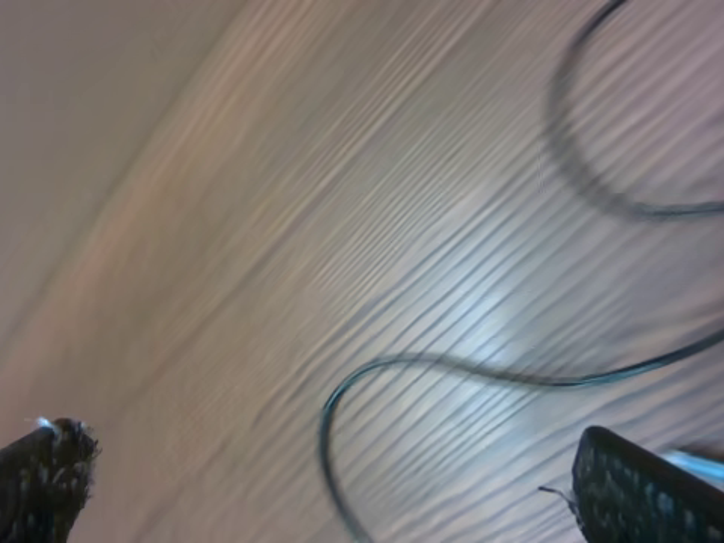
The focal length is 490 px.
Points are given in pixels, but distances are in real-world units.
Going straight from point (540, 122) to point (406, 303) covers 13.7 cm.
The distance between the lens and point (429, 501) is 31.4 cm.
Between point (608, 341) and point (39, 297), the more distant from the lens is point (39, 297).
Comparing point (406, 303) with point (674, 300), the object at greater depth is point (406, 303).
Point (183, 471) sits 40.2 cm from the camera.
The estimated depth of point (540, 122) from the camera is 29.3 cm.
